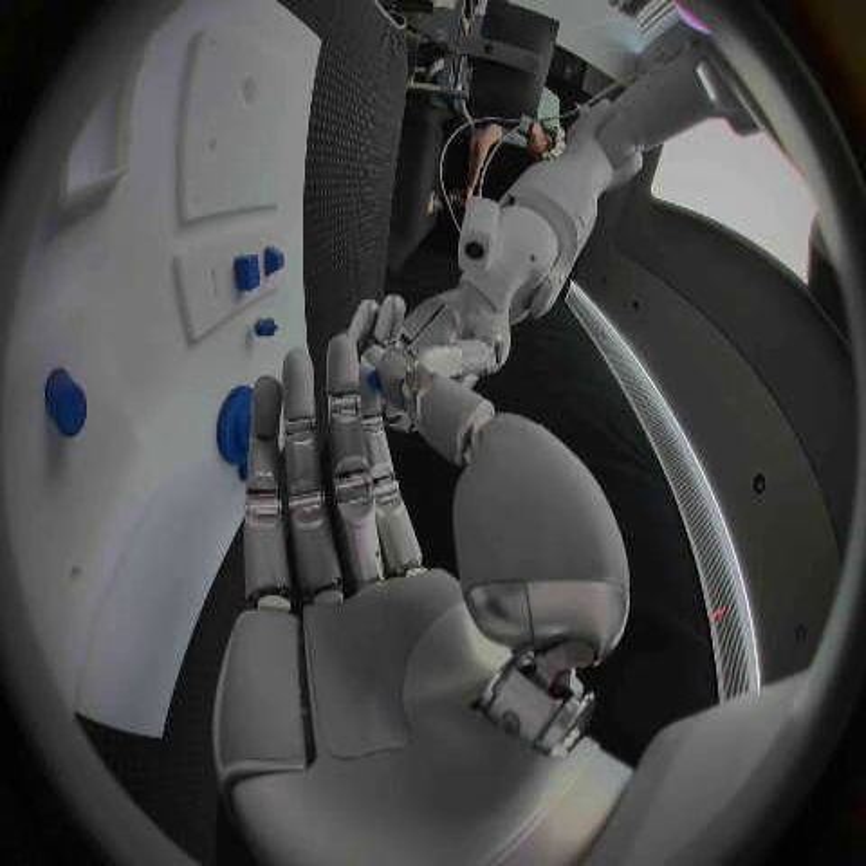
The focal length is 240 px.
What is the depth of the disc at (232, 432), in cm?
17.8
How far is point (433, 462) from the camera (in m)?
0.935
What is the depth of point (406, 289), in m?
1.659
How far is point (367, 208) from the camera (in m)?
0.389
